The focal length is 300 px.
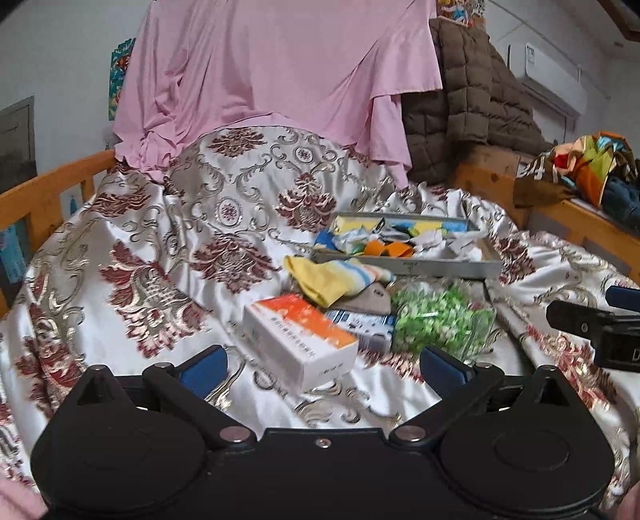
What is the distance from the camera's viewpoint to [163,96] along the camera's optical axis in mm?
898

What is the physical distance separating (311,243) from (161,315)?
0.40 m

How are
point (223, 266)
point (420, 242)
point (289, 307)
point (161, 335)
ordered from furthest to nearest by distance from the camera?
point (420, 242) > point (223, 266) > point (289, 307) > point (161, 335)

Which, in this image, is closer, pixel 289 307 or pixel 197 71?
pixel 289 307

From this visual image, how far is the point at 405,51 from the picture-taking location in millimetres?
795

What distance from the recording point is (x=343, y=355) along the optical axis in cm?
30.9

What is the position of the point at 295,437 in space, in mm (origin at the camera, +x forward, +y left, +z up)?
(60, 6, -36)

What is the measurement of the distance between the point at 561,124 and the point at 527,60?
0.73 m

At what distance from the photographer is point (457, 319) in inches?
14.23

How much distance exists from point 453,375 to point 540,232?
661 mm

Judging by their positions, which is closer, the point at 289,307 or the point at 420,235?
the point at 289,307

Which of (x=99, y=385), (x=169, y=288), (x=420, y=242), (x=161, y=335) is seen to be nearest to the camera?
(x=99, y=385)

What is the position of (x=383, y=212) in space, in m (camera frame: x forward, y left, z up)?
(0.765, -0.155, 0.168)

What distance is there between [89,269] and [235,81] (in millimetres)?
1000

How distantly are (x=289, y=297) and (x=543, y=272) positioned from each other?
0.46 m

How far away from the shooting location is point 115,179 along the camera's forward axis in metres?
0.59

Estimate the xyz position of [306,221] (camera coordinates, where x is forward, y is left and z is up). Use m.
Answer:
(0.733, 0.044, 0.136)

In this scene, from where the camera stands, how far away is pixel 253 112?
3.106ft

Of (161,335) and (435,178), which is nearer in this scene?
(161,335)

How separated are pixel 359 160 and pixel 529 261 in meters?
0.56

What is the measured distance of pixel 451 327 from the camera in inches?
13.73

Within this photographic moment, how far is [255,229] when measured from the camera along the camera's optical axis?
65.2 centimetres

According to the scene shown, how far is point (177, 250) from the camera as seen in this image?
1.362ft
